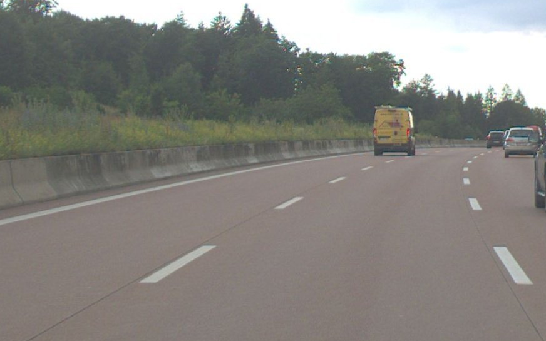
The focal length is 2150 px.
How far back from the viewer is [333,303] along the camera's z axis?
17709 millimetres

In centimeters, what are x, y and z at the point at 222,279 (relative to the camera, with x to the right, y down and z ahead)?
(-47, 101, 2016)

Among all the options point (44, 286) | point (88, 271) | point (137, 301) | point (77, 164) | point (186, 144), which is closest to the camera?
point (137, 301)

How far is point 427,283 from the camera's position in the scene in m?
19.6

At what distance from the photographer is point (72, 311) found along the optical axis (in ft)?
55.0

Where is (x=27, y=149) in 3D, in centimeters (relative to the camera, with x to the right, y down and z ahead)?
(-442, -38, 3900)

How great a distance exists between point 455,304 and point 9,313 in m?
3.69

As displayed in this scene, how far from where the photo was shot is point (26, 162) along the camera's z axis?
38.2m

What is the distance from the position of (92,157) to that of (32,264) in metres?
23.2

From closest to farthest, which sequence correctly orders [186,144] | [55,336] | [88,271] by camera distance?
[55,336], [88,271], [186,144]

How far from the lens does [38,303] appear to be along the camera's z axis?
17.5 meters

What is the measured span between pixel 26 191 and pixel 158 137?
17820 mm

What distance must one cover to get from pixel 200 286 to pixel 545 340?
5.20 m

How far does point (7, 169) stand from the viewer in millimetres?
36785

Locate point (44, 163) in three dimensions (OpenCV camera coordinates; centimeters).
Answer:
(-421, -13, 3991)

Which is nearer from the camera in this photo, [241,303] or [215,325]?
[215,325]

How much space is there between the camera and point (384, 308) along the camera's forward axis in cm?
1719

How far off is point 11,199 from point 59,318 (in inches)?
787

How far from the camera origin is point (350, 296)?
18434 mm

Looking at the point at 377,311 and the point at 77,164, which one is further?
the point at 77,164

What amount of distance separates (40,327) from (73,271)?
5.61 m

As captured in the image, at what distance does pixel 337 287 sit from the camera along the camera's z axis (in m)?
19.4

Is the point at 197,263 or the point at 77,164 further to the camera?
the point at 77,164
